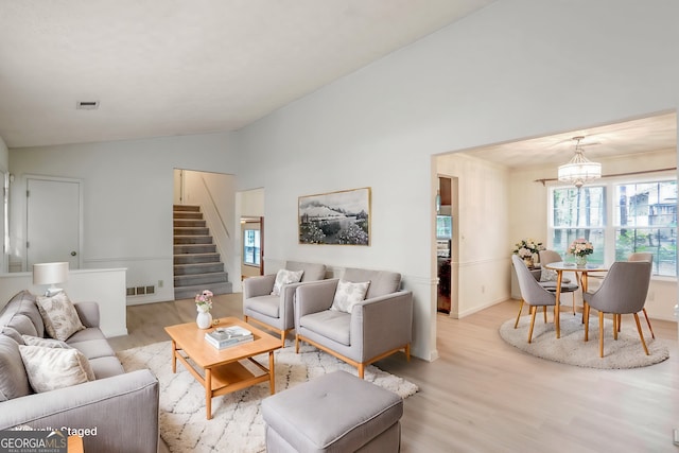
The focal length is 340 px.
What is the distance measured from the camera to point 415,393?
2.78 metres

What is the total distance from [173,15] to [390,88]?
2243mm

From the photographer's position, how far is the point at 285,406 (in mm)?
1794

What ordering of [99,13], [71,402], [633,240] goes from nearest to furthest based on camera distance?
[71,402] → [99,13] → [633,240]

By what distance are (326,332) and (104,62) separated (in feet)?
9.88

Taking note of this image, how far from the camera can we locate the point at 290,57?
11.8 feet

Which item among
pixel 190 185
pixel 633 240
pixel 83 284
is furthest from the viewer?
pixel 190 185

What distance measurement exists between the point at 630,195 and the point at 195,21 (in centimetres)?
641

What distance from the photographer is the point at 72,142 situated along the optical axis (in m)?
5.10

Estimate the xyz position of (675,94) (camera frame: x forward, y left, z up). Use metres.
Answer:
(2.10, -2.07, 0.81)

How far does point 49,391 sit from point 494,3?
13.3ft

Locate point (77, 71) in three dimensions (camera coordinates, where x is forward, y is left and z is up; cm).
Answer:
(287, 221, 131)

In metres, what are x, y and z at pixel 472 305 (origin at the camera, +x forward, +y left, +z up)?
(5.39, -2.11, -1.25)

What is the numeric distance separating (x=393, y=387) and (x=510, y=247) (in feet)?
15.5

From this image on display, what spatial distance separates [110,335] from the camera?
4.18m

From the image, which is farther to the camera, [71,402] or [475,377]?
[475,377]

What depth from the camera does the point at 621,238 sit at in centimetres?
543

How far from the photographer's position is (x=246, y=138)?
651 centimetres

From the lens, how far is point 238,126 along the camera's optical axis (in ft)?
20.9

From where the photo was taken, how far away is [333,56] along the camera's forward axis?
3.74 m

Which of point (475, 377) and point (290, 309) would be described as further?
point (290, 309)

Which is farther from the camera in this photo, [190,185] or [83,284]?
[190,185]

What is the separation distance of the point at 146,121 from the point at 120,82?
1610mm
